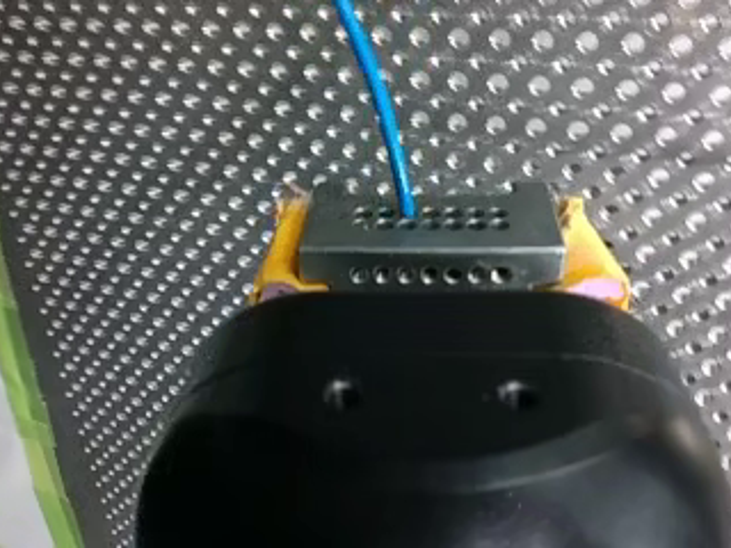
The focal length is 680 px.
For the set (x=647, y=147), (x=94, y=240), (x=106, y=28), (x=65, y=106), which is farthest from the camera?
(x=94, y=240)

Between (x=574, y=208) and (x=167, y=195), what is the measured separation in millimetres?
362

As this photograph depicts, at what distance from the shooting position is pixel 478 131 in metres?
0.34

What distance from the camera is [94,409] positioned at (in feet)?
1.92

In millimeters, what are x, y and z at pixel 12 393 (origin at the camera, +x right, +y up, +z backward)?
(-308, -105, -620)

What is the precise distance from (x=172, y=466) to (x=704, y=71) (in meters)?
0.30

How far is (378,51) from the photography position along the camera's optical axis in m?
0.35

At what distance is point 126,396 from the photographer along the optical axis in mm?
559

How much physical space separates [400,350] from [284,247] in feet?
0.17

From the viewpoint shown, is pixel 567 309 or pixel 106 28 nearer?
pixel 567 309

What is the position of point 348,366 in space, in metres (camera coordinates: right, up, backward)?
(-0.002, -0.010, -0.074)

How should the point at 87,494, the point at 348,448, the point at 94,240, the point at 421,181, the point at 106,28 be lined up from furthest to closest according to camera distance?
the point at 87,494 → the point at 94,240 → the point at 106,28 → the point at 421,181 → the point at 348,448

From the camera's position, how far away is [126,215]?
0.47m

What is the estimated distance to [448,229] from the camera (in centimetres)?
11.5

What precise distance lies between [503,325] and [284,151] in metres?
0.33

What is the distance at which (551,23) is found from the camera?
1.012ft

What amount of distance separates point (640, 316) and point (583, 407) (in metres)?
0.31

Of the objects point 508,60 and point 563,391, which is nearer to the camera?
point 563,391

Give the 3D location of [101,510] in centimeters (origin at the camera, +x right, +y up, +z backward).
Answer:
(-24.4, -22.0, -65.2)

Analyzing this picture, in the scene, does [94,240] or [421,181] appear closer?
[421,181]

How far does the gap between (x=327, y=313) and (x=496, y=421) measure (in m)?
0.03

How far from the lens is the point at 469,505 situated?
6.0cm

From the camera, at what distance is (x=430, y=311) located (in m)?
0.08
